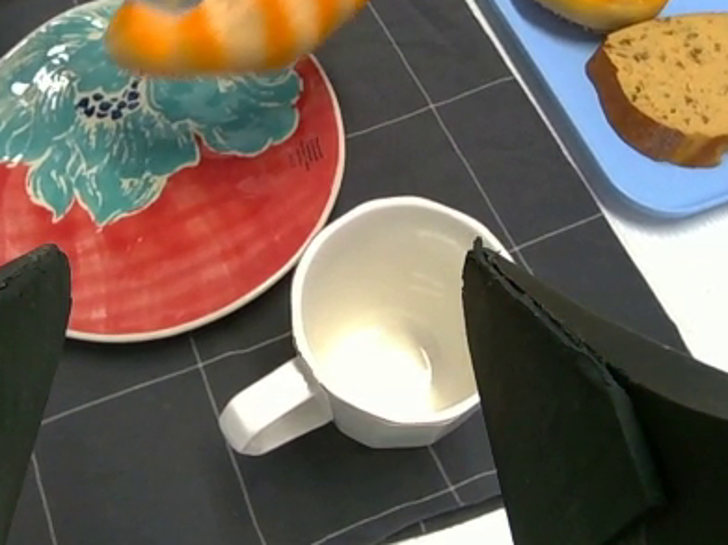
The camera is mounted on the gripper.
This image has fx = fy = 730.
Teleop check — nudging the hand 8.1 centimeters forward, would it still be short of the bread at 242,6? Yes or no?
yes
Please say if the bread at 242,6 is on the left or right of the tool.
The answer is left.
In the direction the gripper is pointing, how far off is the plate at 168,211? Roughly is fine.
16 centimeters in the pointing direction.
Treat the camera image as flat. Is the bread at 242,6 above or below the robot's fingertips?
In the camera image, the bread at 242,6 is above the robot's fingertips.
